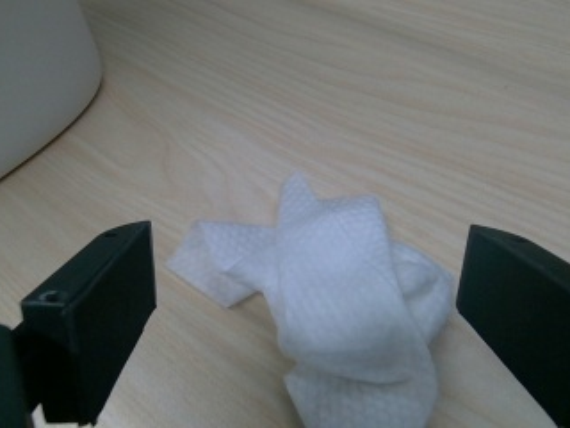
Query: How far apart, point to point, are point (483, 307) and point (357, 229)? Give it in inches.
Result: 2.2 inches
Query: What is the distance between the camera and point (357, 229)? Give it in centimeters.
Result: 14.2 centimeters
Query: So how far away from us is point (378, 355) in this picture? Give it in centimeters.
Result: 12.1 centimeters
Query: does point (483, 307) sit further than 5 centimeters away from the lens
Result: Yep
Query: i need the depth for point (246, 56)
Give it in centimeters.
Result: 23.4 centimeters
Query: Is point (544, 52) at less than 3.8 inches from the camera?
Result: Nope
